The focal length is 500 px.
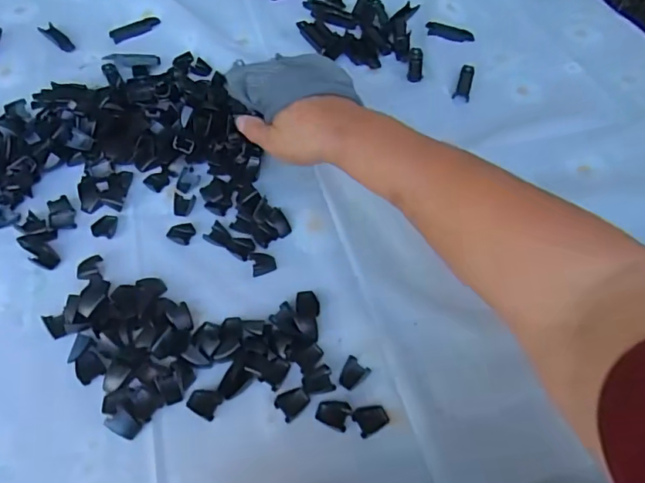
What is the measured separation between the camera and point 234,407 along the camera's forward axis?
0.363 m

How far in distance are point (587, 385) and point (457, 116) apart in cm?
34.3

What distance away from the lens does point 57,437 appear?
0.346 metres

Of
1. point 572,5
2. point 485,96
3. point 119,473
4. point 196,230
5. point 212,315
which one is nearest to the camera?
point 119,473

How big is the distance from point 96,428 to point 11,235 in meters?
0.200

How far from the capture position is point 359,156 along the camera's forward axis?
36.4 centimetres

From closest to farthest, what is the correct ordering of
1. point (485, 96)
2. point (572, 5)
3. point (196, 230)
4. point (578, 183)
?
point (196, 230), point (578, 183), point (485, 96), point (572, 5)

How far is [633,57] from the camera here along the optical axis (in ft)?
2.033

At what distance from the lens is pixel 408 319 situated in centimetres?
40.8

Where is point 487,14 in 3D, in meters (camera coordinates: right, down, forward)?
(0.217, -0.303, 0.656)

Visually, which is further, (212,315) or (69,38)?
(69,38)

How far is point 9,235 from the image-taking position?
43.0cm

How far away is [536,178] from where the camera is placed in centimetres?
51.9

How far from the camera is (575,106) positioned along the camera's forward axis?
57.5cm

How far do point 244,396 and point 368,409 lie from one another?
90 millimetres

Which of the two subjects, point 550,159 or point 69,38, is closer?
point 550,159

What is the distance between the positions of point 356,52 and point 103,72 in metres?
0.302

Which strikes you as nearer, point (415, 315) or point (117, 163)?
point (415, 315)

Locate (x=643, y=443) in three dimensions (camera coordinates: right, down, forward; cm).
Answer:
(13.4, 8.4, 22.3)

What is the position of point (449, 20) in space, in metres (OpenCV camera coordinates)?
(0.165, -0.289, 0.642)

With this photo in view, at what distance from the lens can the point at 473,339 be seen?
0.392m

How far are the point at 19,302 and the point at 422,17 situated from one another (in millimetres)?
557

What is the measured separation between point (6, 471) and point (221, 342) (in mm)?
165
